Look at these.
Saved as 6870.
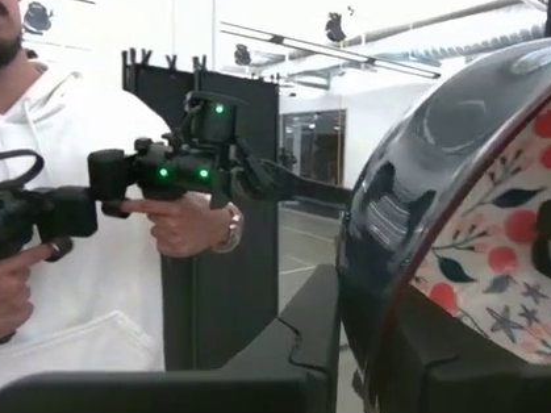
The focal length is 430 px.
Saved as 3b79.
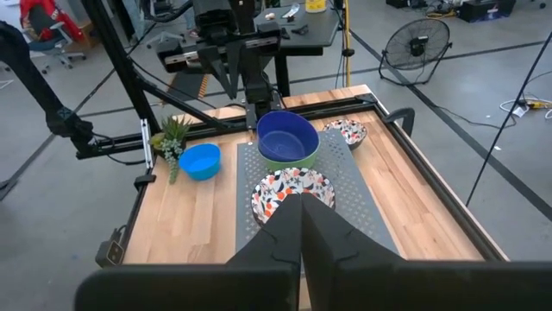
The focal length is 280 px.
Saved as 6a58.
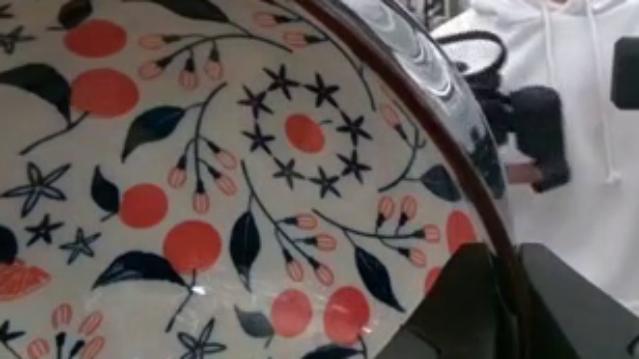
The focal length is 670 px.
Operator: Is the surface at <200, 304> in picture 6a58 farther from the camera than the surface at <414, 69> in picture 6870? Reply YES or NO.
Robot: NO
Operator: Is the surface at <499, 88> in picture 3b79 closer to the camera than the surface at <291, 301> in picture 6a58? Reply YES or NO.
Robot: NO
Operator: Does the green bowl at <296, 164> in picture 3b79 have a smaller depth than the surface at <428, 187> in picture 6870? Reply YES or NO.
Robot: NO
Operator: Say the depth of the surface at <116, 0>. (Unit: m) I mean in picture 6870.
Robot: around 3.02 metres
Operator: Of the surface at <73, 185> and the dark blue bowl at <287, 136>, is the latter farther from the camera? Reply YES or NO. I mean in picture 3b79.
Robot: NO
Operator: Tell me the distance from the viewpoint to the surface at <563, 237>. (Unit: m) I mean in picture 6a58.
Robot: around 0.72 metres
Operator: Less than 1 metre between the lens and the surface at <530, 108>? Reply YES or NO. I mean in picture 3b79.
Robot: NO
